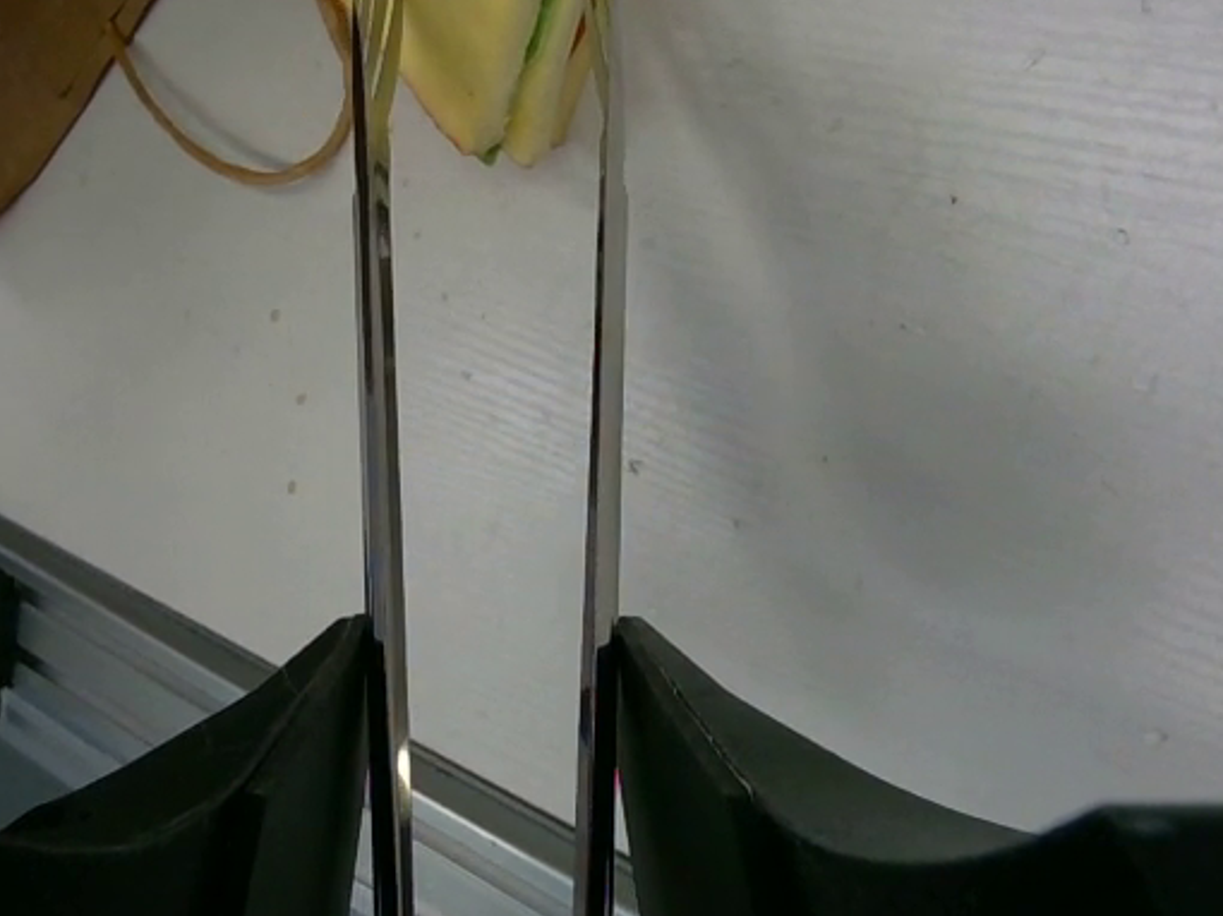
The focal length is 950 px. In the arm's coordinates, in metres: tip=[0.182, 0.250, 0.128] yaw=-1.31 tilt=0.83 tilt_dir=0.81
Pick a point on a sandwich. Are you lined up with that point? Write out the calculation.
Sandwich: at (492, 53)
Where the gripper would land if lowered vertically: (713, 472)
Error right in the picture ≈ -0.038 m
Error up in the picture ≈ 0.098 m
Picture right, in the arm's axes = (cos(yaw), sin(yaw)) = (cos(-1.31), sin(-1.31)) = (0.258, -0.966)
Picture up, in the arm's axes = (-sin(yaw), cos(yaw)) = (0.966, 0.258)
Move = error right × picture right + error up × picture up = -0.038 × (0.258, -0.966) + 0.098 × (0.966, 0.258) = (0.085, 0.062) m
Target = tip + move = (0.182, 0.250) + (0.085, 0.062) = (0.267, 0.312) m
Distance to move = √(0.085² + 0.062²) = 0.105 m
Lined up (within 0.02 m)? 0.105 ≥ 0.02, so no
